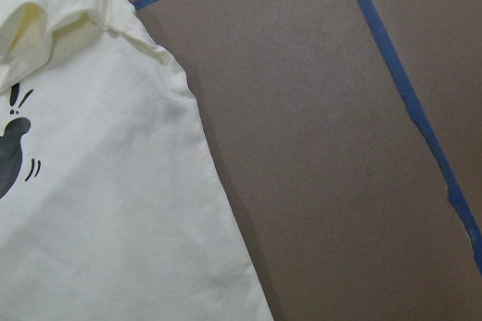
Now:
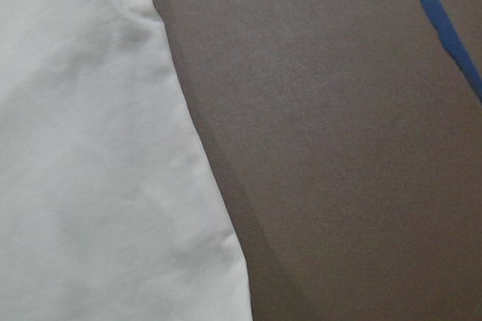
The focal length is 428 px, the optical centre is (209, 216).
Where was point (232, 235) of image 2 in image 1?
[250, 266]
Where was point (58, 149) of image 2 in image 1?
[121, 199]
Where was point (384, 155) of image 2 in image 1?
[362, 203]
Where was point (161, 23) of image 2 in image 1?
[194, 100]
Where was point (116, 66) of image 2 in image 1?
[161, 134]
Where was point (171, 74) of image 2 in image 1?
[203, 141]
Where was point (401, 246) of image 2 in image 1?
[373, 272]
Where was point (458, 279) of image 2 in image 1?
[415, 297]
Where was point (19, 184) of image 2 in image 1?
[94, 225]
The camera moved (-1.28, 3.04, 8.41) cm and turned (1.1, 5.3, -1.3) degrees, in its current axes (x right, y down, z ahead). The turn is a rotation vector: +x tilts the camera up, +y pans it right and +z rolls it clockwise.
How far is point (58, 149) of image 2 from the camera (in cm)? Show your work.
In image 1: (121, 199)
Lens distortion: small
With the camera's turn undone = (121, 199) rotated by (-1.1, -5.3, 1.3) degrees = (79, 204)
Disparity in y = 204 - 149 = 55 px
Pixels from centre = 204 - 216 = -12 px
Depth = (focal length × move down - pixels from centre × move ahead) / disparity = (428 × 3.04 - (-12) × 8.41) / 55 = (1301.12 - (-100.92)) / 55 = 1402.04 / 55 = 25.5 cm
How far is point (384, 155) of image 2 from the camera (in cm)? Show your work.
In image 1: (362, 203)
Lens distortion: small
With the camera's turn undone = (362, 203) rotated by (-1.1, -5.3, 1.3) degrees = (319, 214)
Disparity in x = 319 - 384 = -65 px
Pixels from centre = 319 - 209 = 110 px
Depth = (focal length × move right - pixels from centre × move ahead) / disparity = (428 × (-1.28) - 110 × 8.41) / (-65) = (-547.84 - 925.1) / (-65) = -1472.94 / (-65) = 22.7 cm
